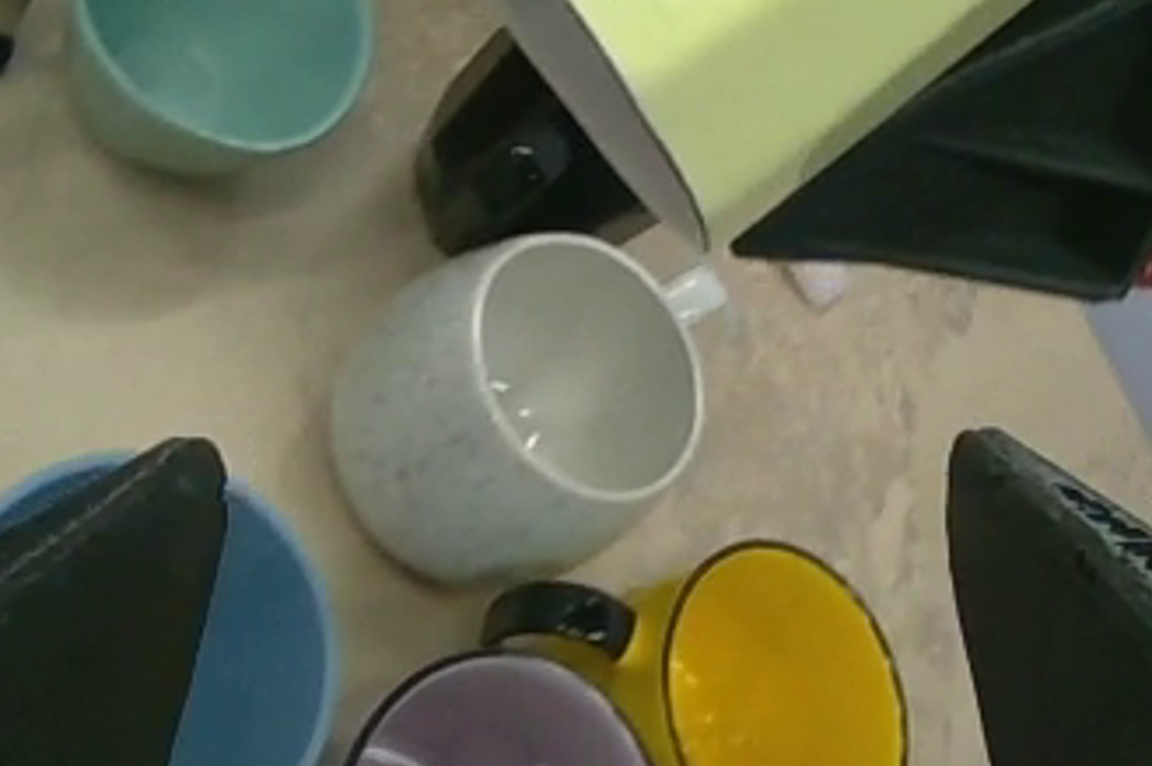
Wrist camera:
(1) If this photo were printed on thin paper and viewed from the back against a light, which side would the blue cup at pixel 264,687 be on, left or right?
Solution: right
(2) Along the image's horizontal, which way should someone push the speckled cup at pixel 481,396 to move it toward the blue cup at pixel 264,687, left or right?
Solution: left
(3) Scanning the photo from top to bottom, which of the blue cup at pixel 264,687 or the speckled cup at pixel 481,396 would you reach first?
Solution: the speckled cup
